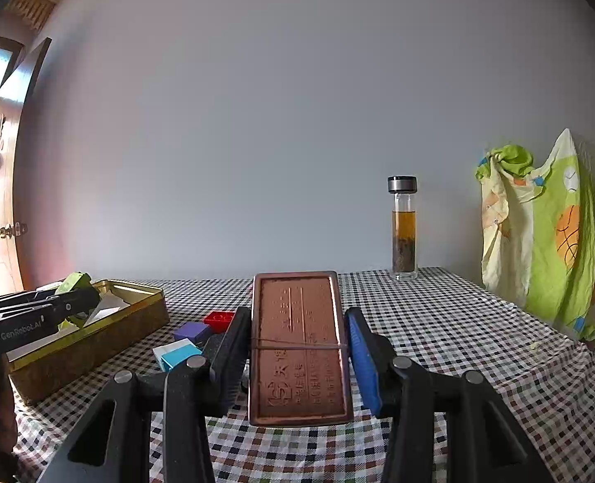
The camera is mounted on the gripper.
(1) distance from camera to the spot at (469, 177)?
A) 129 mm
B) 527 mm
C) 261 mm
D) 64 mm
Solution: B)
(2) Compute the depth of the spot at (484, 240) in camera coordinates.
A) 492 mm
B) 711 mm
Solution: A)
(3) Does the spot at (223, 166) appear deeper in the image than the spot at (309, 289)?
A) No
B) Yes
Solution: B)
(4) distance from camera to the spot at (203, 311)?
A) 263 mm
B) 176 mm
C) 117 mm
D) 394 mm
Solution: D)
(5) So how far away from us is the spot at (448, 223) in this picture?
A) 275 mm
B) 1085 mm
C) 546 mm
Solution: C)
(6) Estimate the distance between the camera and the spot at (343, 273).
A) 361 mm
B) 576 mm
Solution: B)
